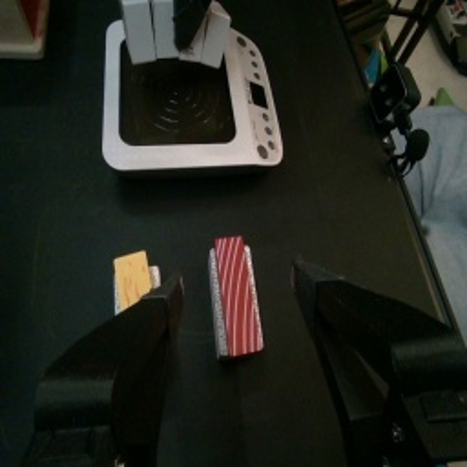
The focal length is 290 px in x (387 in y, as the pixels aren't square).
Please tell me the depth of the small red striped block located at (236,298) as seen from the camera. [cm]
22.8 centimeters
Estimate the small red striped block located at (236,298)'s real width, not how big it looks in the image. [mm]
36 millimeters
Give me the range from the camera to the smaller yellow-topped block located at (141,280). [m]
0.212 meters
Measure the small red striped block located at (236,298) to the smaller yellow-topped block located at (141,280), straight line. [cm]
7.3 centimeters
